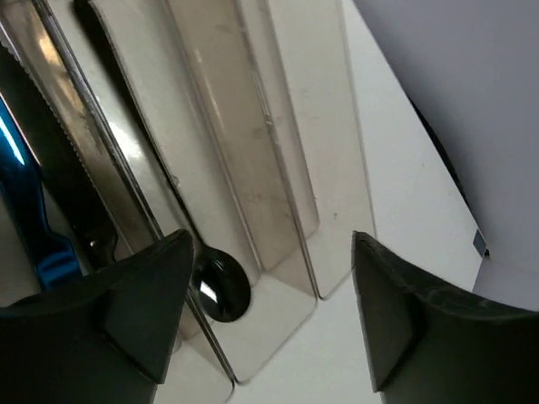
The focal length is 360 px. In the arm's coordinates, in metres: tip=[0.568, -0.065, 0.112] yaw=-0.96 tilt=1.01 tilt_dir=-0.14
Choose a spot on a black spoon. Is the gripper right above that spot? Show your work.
Black spoon: at (220, 289)
Spot straight below the gripper: (154, 202)
Gap right in the picture ≈ 0.038 m
Gap up in the picture ≈ -0.067 m
Picture right, in the arm's axes = (cos(yaw), sin(yaw)) = (cos(-0.96), sin(-0.96)) = (0.574, -0.819)
Picture up, in the arm's axes = (-sin(yaw), cos(yaw)) = (0.819, 0.574)
Move = gap right · picture right + gap up · picture up = 0.038 · (0.574, -0.819) + (-0.067) · (0.819, 0.574) = (-0.033, -0.070) m
Goal = tip + move = (0.568, -0.065) + (-0.033, -0.070) = (0.535, -0.135) m
Distance to move = √((-0.033)² + (-0.070)²) = 0.077 m
Lined up (within 0.02 m)? 0.077 ≥ 0.02, so no
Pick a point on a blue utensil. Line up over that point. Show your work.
Blue utensil: at (23, 186)
Spot straight below the gripper: (154, 202)
Gap right in the picture ≈ -0.064 m
Gap up in the picture ≈ 0.020 m
Picture right, in the arm's axes = (cos(yaw), sin(yaw)) = (cos(-0.96), sin(-0.96)) = (0.574, -0.819)
Picture up, in the arm's axes = (-sin(yaw), cos(yaw)) = (0.819, 0.574)
Move = gap right · picture right + gap up · picture up = -0.064 · (0.574, -0.819) + 0.020 · (0.819, 0.574) = (-0.020, 0.064) m
Goal = tip + move = (0.568, -0.065) + (-0.020, 0.064) = (0.548, -0.001) m
Distance to move = √((-0.020)² + 0.064²) = 0.067 m
Already lined up (within 0.02 m)? 0.067 ≥ 0.02, so no
